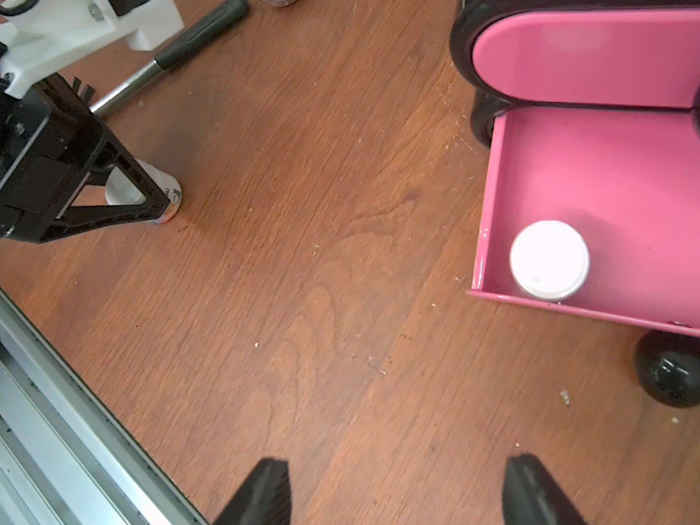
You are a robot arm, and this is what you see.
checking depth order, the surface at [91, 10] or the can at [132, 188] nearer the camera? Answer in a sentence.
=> In the depth comparison of the surface at [91, 10] and the can at [132, 188], the closer one is the surface at [91, 10].
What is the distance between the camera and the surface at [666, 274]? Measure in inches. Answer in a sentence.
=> The surface at [666, 274] appears at a camera distance of 7.8 inches.
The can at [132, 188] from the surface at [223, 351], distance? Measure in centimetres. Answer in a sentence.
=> From the can at [132, 188] to the surface at [223, 351] it is 11.0 centimetres.
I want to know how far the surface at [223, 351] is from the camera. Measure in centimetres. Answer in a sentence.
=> From the lens, the surface at [223, 351] is about 29.7 centimetres away.
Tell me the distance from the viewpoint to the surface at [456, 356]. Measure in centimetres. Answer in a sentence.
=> The distance between the lens and the surface at [456, 356] is 24.0 centimetres.
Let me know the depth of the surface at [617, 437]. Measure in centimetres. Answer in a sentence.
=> The camera sees the surface at [617, 437] at a depth of 20.4 centimetres.
